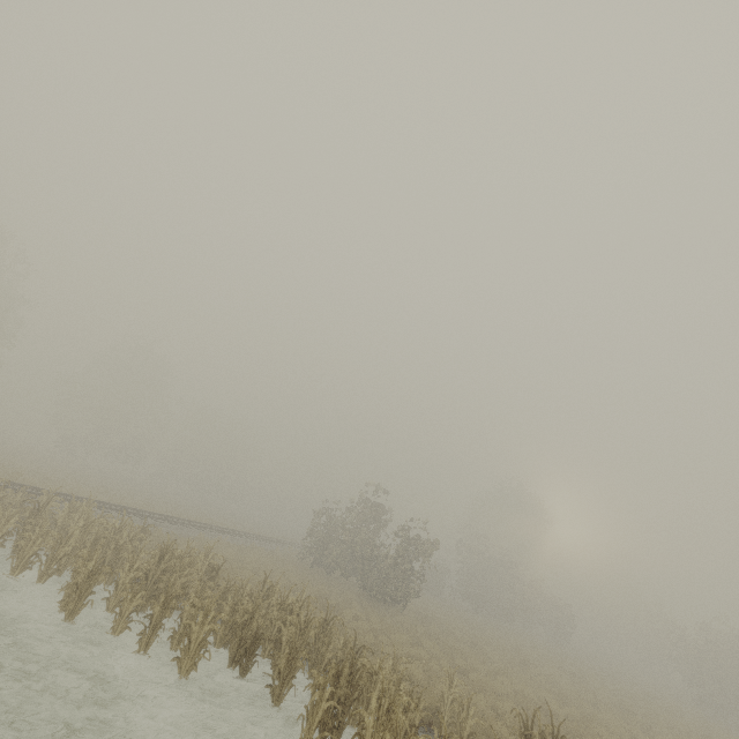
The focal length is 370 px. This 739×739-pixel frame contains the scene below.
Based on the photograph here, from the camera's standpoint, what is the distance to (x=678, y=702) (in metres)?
26.9

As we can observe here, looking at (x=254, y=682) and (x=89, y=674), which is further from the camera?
(x=254, y=682)

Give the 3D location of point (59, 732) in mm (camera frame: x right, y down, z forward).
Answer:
(-4907, 5747, 5848)

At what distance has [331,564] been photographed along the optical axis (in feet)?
83.4

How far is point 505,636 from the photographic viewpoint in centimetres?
2980

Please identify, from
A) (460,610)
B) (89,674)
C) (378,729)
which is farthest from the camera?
(460,610)

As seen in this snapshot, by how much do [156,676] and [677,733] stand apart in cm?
2328

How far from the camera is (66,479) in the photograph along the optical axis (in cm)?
2828

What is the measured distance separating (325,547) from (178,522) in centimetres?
1061

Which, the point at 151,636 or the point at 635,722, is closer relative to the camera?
the point at 151,636

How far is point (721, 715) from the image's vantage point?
27.5 meters

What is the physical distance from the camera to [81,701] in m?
6.64

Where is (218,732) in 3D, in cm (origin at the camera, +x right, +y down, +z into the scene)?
(-287, 693, 705)

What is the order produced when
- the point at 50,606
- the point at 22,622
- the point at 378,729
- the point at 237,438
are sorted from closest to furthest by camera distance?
1. the point at 378,729
2. the point at 22,622
3. the point at 50,606
4. the point at 237,438

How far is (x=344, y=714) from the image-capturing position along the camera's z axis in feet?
24.6

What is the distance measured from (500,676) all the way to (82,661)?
15683mm

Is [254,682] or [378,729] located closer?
[378,729]

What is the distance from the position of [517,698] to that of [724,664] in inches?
1227

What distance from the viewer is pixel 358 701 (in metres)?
7.99

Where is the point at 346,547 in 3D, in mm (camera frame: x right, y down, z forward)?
(-1580, 12515, 25922)

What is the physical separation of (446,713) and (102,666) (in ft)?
27.5
